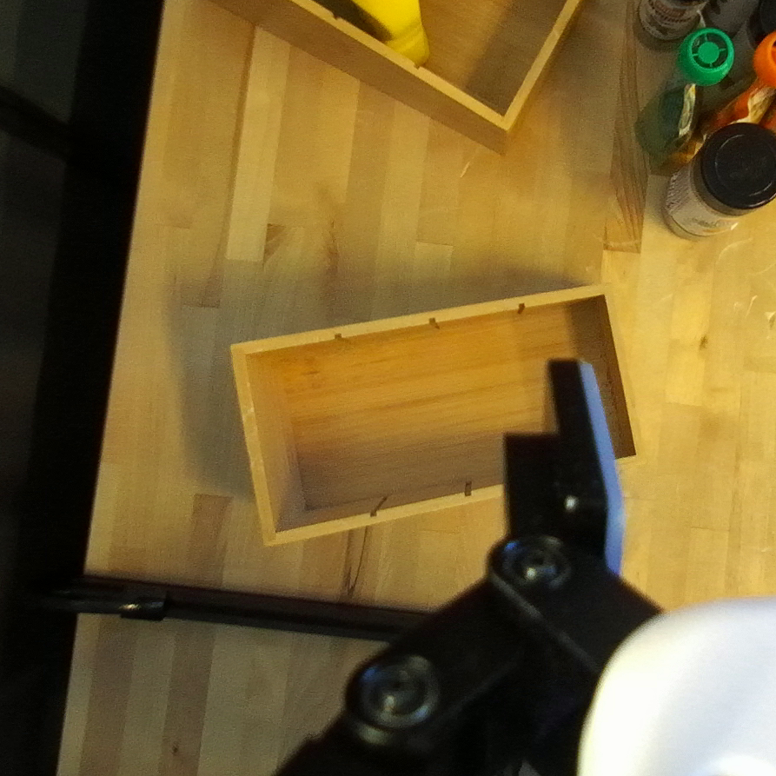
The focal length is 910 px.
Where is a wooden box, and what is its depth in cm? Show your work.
Location: (384, 402)
Endpoints: (246, 445), (622, 380)
Span in pixels = √((622 − 246)² + (445 − 380)²) = 382 px
Physical span ≈ 26.4 cm
Distance = focal length × physical span ÷ span in pixels = 910 × 26.4 ÷ 382 = 62.9 cm
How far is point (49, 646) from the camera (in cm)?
91.4
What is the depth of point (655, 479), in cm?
67.3
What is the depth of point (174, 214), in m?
0.690
